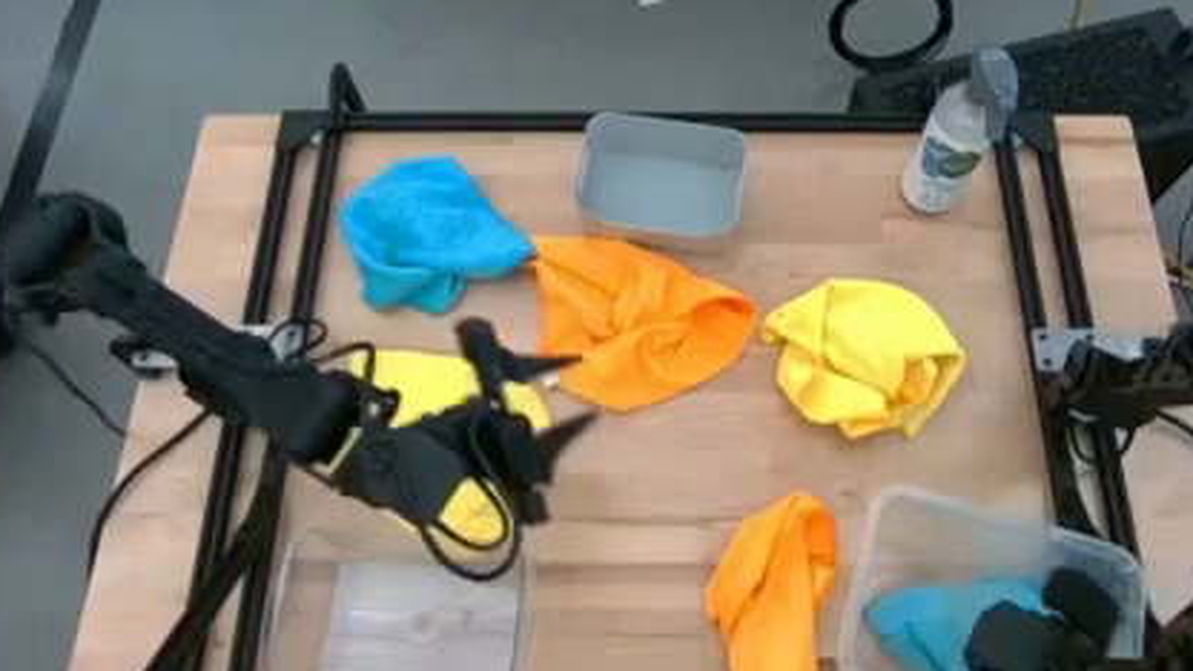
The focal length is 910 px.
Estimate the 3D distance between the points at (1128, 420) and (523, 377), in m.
0.577
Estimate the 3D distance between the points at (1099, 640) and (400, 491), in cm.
52.2
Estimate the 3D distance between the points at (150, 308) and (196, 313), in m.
0.031
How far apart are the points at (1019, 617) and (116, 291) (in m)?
0.681
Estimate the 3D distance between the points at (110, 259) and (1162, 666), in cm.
73.7
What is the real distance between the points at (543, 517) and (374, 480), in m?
0.180
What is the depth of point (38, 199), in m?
0.698
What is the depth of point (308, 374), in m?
0.700
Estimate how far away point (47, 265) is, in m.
0.690
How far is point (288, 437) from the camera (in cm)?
68.6
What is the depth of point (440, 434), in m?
0.723
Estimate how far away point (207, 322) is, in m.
0.682
